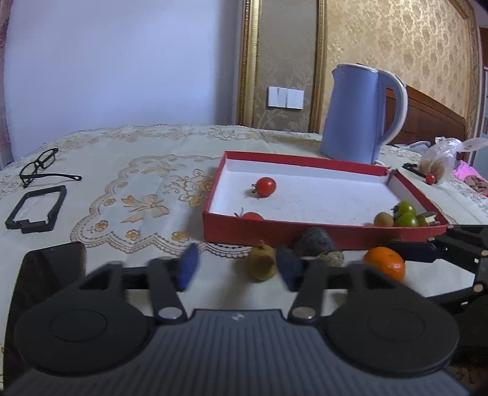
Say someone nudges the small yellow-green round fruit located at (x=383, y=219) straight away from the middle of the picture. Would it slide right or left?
Right.

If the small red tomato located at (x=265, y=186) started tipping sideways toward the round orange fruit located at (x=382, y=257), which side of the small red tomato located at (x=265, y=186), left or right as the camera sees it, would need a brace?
Right.

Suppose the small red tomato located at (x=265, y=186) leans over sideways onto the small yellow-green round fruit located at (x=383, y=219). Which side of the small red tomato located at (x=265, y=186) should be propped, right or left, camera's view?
Right.

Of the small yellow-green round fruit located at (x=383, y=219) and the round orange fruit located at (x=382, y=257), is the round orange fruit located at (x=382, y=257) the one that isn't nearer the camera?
No.

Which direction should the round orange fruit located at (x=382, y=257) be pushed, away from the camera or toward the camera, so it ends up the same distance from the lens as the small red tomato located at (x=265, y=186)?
Away from the camera.

